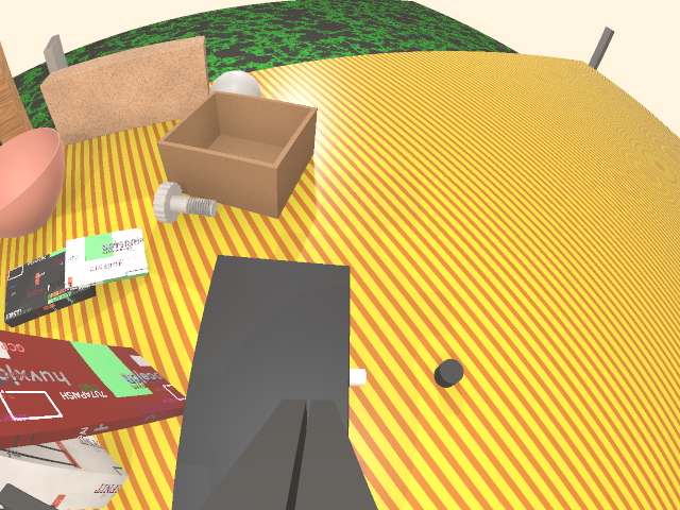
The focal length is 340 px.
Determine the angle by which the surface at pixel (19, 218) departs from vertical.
about 19 deg

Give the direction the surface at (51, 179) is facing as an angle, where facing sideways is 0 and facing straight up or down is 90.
about 13 deg

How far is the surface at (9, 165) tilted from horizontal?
about 69 deg

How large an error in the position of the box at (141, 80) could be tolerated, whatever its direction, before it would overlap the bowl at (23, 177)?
about 6.5 cm

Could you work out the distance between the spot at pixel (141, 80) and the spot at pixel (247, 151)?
about 17.5 cm

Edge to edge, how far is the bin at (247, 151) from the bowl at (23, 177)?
about 11.1 cm

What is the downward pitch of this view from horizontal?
about 53 deg

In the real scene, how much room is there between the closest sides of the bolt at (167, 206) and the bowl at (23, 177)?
about 11.8 cm

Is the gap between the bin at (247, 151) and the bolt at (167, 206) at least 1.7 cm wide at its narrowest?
no

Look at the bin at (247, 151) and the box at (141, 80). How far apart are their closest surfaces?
about 5.4 cm

